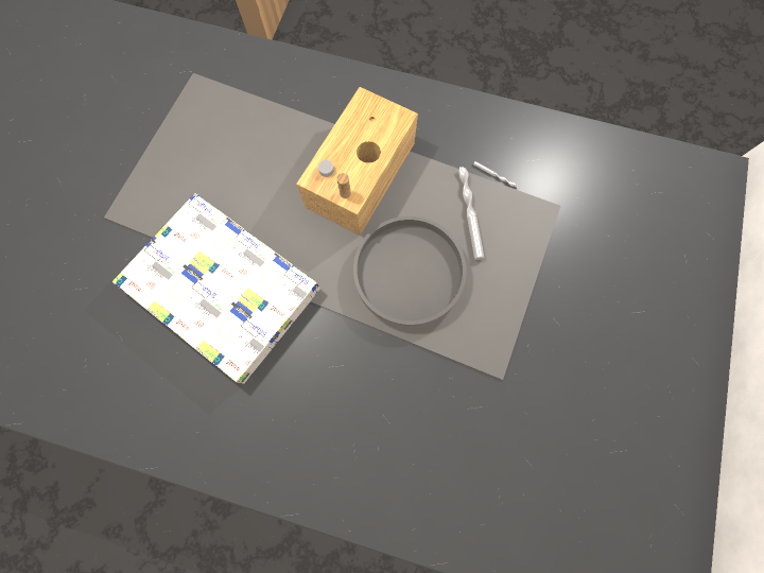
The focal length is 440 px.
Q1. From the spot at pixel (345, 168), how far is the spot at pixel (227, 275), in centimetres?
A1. 19.4

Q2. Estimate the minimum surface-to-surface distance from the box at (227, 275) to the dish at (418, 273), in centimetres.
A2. 4.5

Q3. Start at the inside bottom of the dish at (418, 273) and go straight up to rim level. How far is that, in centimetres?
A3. 1.7

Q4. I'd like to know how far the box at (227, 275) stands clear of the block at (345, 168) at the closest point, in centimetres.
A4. 7.6

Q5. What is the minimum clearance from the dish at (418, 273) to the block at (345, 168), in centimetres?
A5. 1.2

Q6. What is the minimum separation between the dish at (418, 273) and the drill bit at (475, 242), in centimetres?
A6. 1.7

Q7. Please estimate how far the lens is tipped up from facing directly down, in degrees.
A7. 15

